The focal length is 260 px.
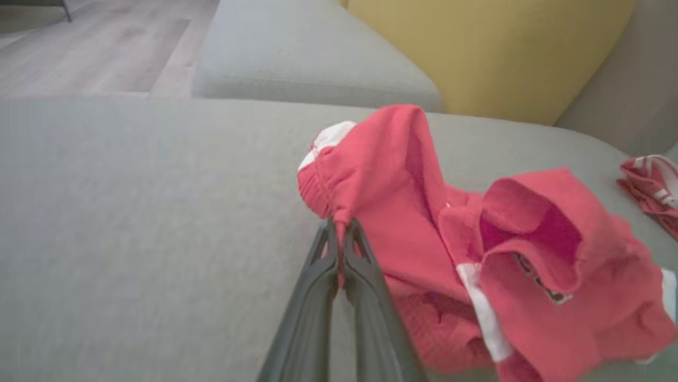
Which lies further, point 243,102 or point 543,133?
point 543,133

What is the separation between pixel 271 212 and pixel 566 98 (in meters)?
0.810

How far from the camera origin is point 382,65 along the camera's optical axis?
60.2 centimetres

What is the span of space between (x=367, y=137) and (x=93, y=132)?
0.265 metres

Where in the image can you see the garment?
[476,255]

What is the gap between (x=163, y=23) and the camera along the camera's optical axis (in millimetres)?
1659

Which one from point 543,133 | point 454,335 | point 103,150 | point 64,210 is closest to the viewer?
point 454,335

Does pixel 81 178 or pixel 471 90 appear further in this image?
pixel 471 90

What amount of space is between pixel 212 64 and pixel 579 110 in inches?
35.15

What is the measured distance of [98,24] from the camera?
1.466 metres

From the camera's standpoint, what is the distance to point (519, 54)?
0.521 meters

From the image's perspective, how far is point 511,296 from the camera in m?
0.115

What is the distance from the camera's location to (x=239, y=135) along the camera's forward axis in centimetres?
25.8

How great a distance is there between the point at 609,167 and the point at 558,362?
1.476 ft

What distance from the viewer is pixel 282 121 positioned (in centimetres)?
29.5

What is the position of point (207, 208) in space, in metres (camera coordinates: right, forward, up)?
(-0.095, 0.185, -0.004)

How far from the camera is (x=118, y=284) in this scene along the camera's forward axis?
0.459ft

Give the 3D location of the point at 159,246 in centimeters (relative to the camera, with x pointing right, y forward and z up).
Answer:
(-11.2, 15.9, -2.8)
